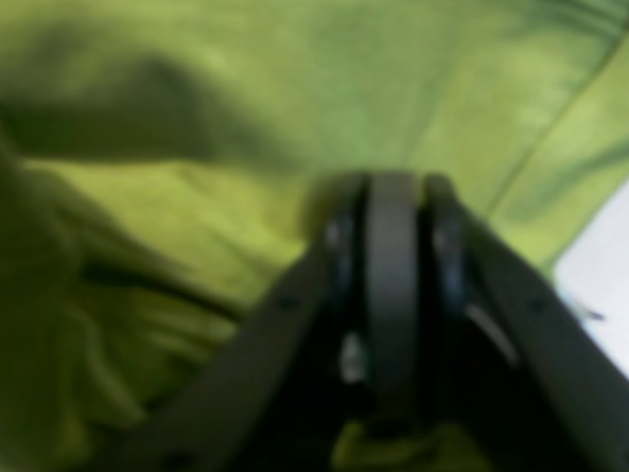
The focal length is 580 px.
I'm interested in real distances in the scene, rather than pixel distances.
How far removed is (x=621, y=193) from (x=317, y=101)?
0.07 m

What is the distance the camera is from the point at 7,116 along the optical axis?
13.9 cm

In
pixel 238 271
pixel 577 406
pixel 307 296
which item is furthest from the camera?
pixel 238 271

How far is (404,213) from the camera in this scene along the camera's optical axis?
9.9cm

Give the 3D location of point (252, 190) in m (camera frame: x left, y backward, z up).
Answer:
(0.013, -0.133, 0.010)

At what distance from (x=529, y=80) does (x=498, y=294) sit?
6.2 centimetres

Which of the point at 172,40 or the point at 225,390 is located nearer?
the point at 225,390

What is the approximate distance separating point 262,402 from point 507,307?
0.04 meters

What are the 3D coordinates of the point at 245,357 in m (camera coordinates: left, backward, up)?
(0.008, -0.076, -0.016)

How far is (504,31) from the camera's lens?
0.409ft

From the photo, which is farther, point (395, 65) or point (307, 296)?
point (395, 65)

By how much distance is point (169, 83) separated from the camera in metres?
0.13

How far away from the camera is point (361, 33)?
130 millimetres

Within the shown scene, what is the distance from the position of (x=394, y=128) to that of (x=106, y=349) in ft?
0.26

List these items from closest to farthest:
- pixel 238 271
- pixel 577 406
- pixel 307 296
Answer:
pixel 577 406, pixel 307 296, pixel 238 271

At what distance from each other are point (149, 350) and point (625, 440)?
102mm

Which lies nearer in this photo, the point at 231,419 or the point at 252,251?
the point at 231,419

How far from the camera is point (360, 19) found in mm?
130

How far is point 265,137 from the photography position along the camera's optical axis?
13.1 centimetres

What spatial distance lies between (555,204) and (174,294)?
0.09 metres

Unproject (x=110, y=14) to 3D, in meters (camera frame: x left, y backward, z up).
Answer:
(0.042, -0.134, 0.046)

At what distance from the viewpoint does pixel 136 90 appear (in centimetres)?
13.4

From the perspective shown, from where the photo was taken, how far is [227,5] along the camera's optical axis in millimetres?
132
